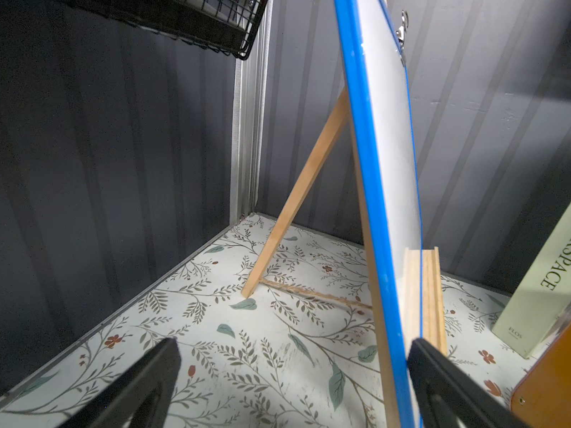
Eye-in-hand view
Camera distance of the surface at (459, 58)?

340 millimetres.

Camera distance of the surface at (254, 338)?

262 millimetres.

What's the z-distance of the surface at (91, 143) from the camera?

248 millimetres.

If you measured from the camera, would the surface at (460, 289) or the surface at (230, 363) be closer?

The surface at (230, 363).

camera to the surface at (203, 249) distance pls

392 millimetres.

